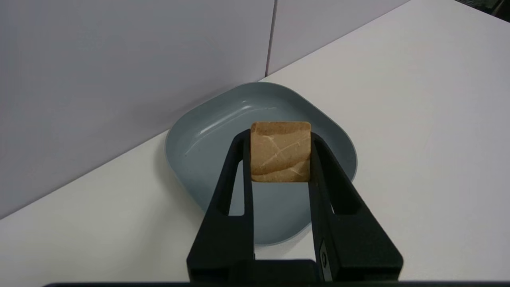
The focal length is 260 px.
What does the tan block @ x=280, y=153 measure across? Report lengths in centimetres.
2.6 centimetres.

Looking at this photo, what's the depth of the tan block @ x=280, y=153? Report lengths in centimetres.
11.0 centimetres.

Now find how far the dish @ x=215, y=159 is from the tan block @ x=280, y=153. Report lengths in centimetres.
11.9 centimetres.

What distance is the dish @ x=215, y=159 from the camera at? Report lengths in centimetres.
22.0 centimetres.

